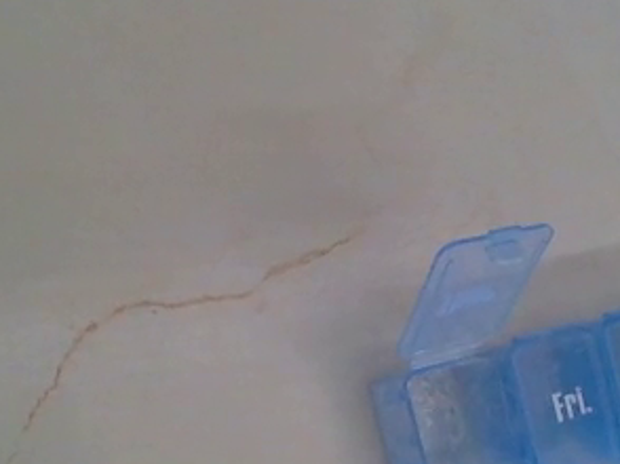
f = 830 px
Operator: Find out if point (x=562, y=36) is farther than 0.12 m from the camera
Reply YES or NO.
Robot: YES.
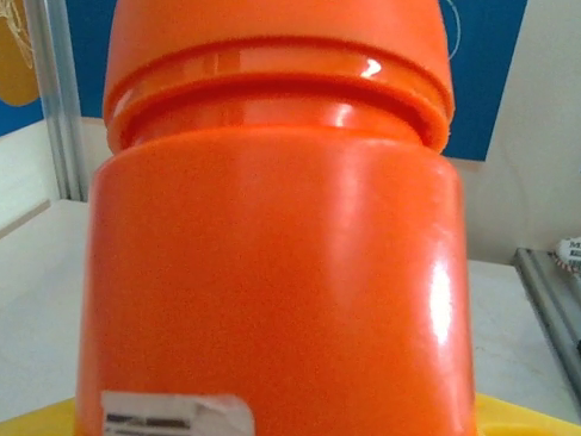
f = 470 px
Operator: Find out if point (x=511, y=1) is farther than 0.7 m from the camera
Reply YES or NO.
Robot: NO.
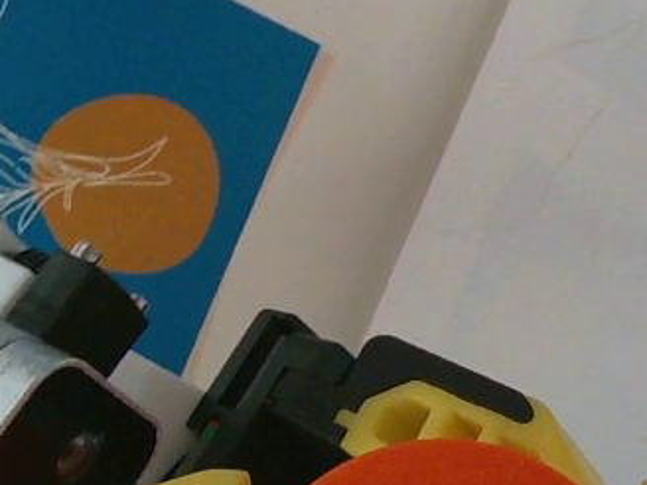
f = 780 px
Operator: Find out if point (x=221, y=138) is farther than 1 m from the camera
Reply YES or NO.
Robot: NO.
